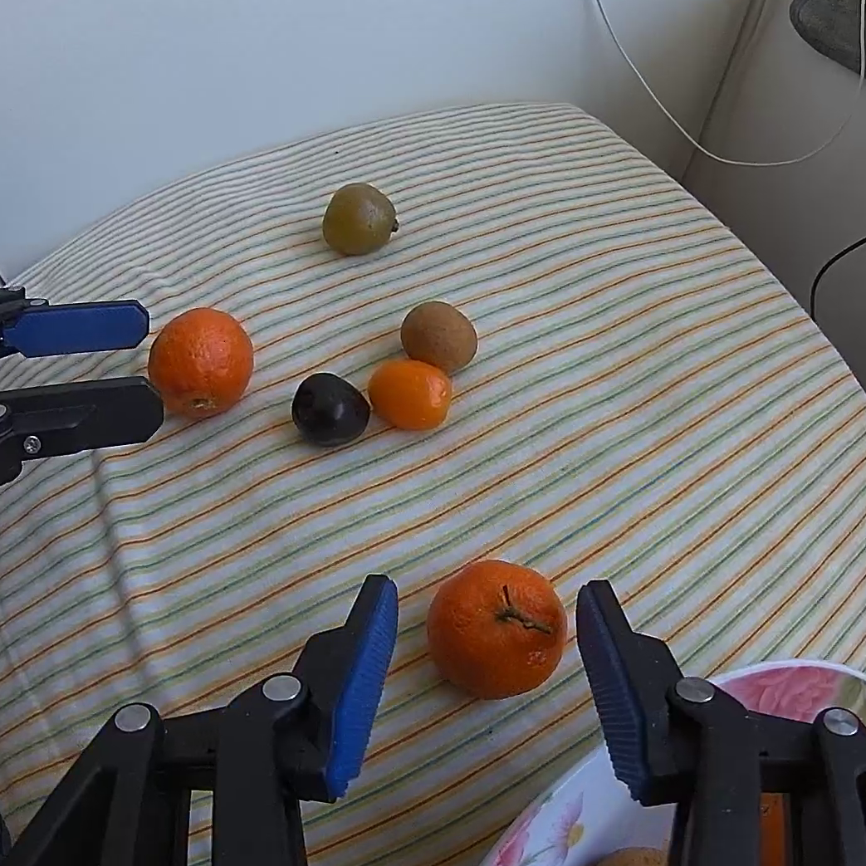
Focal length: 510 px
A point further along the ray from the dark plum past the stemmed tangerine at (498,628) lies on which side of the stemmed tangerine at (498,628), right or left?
right
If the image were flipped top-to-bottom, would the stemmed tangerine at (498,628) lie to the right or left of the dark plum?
right
